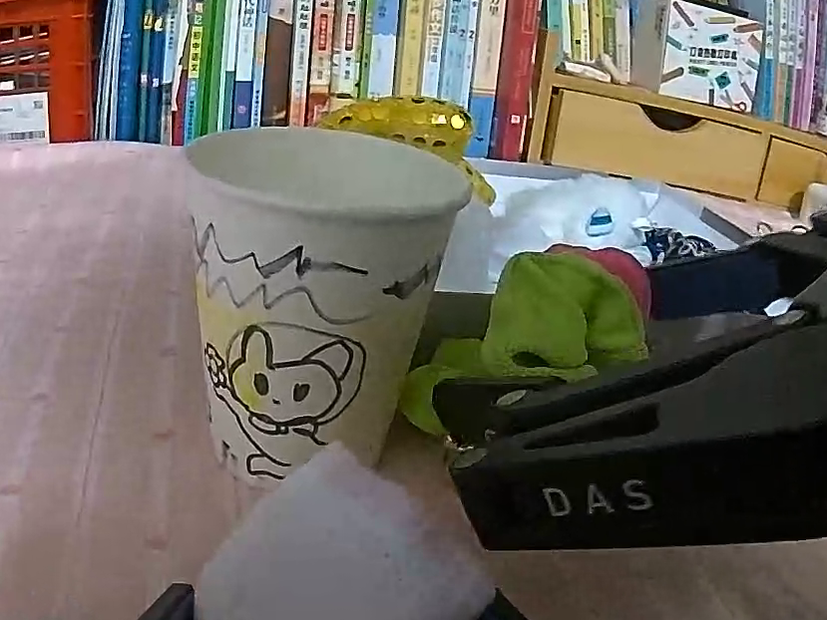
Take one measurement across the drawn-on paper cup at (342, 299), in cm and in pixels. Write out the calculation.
Physical size ~ 5.9 cm
Opposite edges: (199, 312), (431, 292)
Size in the image = sqrt((431 - 199)**2 + (312 - 292)**2) = 233 px
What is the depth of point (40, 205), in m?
0.40
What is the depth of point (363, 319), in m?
0.18
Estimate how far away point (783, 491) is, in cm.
9.2
